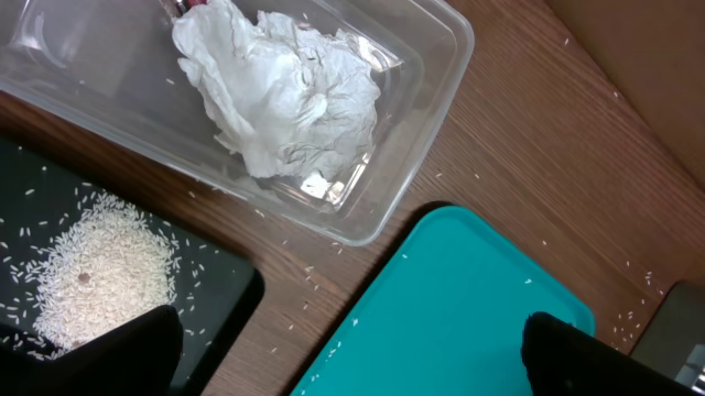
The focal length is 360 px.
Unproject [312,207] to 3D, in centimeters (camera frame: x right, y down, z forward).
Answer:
(-4.1, 0.8, 35.1)

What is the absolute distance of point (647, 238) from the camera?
0.475m

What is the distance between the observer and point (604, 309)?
47.6 centimetres

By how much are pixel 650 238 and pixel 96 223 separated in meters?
0.645

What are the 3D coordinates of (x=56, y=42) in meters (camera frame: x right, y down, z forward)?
(-0.235, -0.124, 0.280)

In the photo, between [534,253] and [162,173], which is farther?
[534,253]

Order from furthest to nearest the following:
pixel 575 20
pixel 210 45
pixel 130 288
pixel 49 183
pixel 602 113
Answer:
pixel 602 113
pixel 575 20
pixel 130 288
pixel 49 183
pixel 210 45

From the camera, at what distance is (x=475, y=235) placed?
0.404 m

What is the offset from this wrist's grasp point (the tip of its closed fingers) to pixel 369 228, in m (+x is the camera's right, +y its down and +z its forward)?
(0.013, -0.012, 0.172)

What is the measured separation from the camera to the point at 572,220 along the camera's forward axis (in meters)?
0.439

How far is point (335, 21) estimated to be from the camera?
0.323 m

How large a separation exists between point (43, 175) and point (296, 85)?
222 mm

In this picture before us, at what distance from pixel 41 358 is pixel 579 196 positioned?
1.921 ft

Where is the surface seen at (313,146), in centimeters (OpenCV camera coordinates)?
(-3.7, -4.7, 32.2)

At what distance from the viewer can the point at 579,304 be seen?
445 millimetres

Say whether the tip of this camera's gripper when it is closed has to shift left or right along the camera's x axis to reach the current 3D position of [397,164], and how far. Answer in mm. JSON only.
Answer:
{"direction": "right", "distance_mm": 36}

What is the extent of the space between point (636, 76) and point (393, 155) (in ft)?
0.995

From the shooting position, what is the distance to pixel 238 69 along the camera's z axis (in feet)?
0.950

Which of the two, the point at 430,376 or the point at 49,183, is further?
the point at 430,376

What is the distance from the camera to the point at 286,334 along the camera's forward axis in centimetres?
37.1

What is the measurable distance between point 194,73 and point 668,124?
0.519 meters

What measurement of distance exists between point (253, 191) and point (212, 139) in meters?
0.060

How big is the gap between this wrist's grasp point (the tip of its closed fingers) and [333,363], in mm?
325

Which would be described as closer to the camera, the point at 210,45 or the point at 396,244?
the point at 210,45

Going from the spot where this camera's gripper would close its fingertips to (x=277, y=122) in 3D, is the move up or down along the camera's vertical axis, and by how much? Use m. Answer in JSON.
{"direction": "up", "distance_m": 0.099}

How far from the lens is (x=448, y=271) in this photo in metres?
0.403

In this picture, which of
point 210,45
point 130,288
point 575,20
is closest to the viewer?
point 210,45
